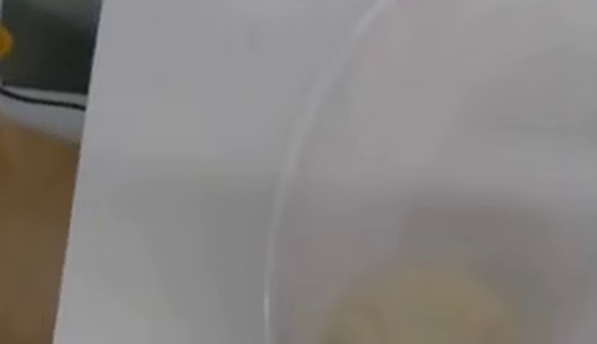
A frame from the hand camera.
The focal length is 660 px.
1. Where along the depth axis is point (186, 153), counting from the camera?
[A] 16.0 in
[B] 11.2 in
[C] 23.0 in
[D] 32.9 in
[B] 11.2 in
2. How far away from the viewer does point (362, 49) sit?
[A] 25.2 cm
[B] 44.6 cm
[A] 25.2 cm
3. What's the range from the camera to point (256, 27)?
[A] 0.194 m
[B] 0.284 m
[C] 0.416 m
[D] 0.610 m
[B] 0.284 m
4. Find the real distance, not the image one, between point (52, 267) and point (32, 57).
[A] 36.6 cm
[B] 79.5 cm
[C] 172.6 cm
[A] 36.6 cm
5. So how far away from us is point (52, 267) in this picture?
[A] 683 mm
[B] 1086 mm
[B] 1086 mm
